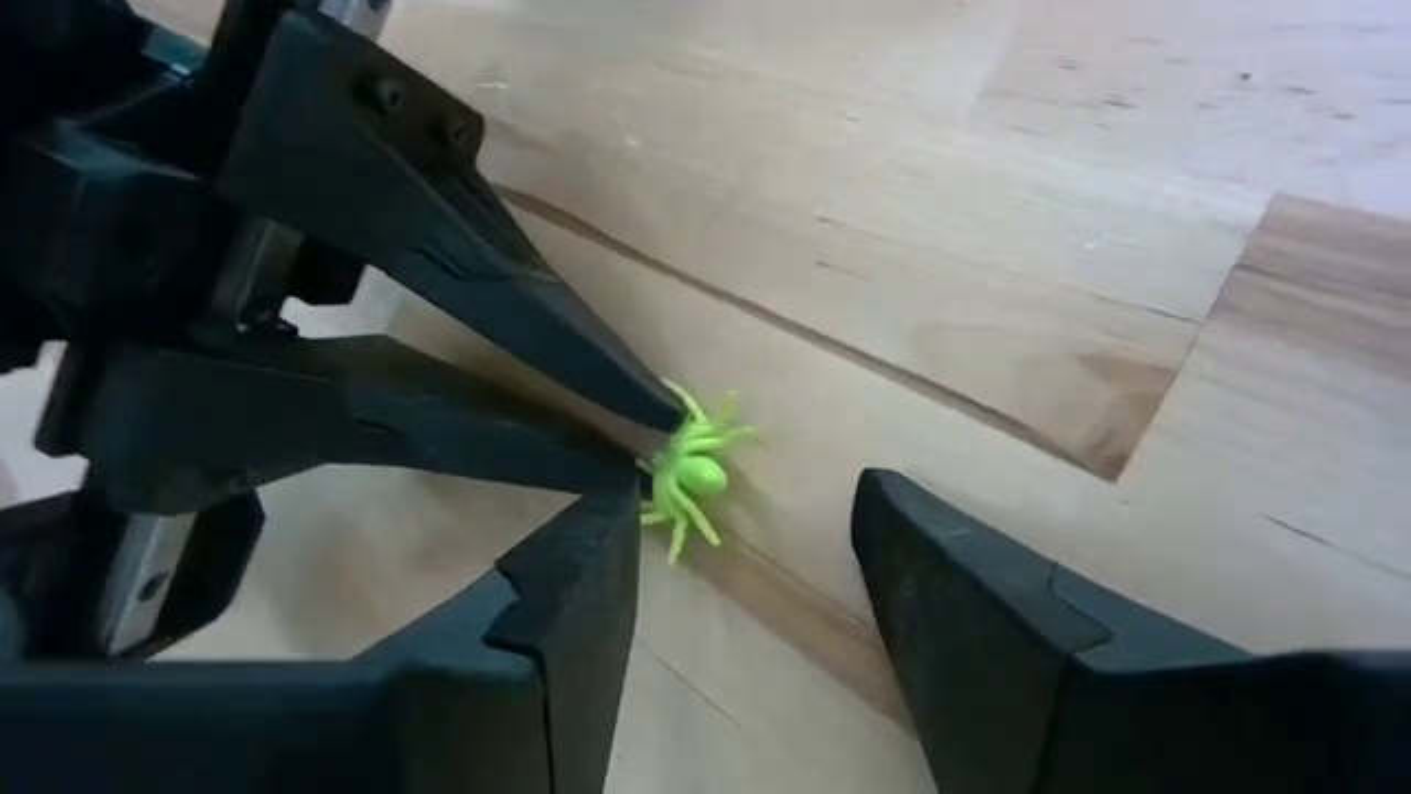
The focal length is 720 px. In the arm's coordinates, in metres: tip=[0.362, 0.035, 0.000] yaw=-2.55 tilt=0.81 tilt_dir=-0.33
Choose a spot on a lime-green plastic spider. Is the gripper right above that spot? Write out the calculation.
Lime-green plastic spider: at (695, 473)
Going straight down, the gripper lands at: (796, 521)
Error right in the image: about -0.016 m
Error up in the image: about 0.008 m
Image right, in the arm's axes = (cos(yaw), sin(yaw)) = (cos(-2.55), sin(-2.55)) = (-0.830, -0.558)
Image up, in the arm's axes = (-sin(yaw), cos(yaw)) = (0.558, -0.830)
Move = error right * image right + error up * image up = -0.016 * (-0.830, -0.558) + 0.008 * (0.558, -0.830) = (0.018, 0.002) m
New position = tip + move = (0.362, 0.035) + (0.018, 0.002) = (0.380, 0.037) m
Length of the move = sqrt(0.018^2 + 0.002^2) = 0.018 m
Lined up (within 0.02 m)? 0.018 < 0.02, so yes
